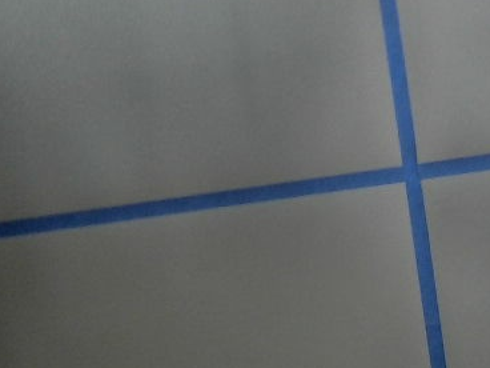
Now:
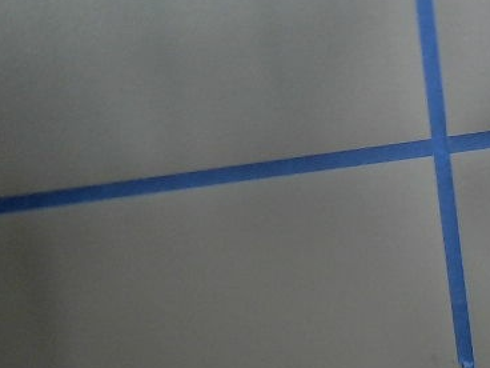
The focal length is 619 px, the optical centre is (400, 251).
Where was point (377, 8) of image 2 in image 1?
[349, 41]
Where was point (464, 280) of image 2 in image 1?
[437, 302]
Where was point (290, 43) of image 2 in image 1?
[265, 74]
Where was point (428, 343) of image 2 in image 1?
[403, 365]
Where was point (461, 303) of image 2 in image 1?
[435, 324]
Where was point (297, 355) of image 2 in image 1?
out of view
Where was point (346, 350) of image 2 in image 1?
out of view
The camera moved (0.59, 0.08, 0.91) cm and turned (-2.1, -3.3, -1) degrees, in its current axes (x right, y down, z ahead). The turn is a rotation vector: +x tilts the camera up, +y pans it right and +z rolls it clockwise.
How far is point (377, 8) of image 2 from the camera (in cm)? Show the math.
Match in image 1: (349, 41)
Lens distortion: small
With the camera's turn undone = (349, 41) rotated by (2.1, 3.3, 1) degrees = (388, 15)
Disparity in x = 388 - 377 = 11 px
Pixels from centre = 388 - 400 = -12 px
Depth = (focal length · move right - pixels from centre · move ahead) / disparity = (619 · 0.59 - (-12) · 0.91) / 11 = (365.21 - (-10.92)) / 11 = 376.13 / 11 = 34.2 cm
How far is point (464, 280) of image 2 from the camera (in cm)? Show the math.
Match in image 1: (437, 302)
Lens distortion: small
With the camera's turn undone = (437, 302) rotated by (2.1, 3.3, 1) degrees = (472, 280)
Disparity in x = 472 - 464 = 8 px, too small to triangulate
Estimated depth ≈ 35.8 cm
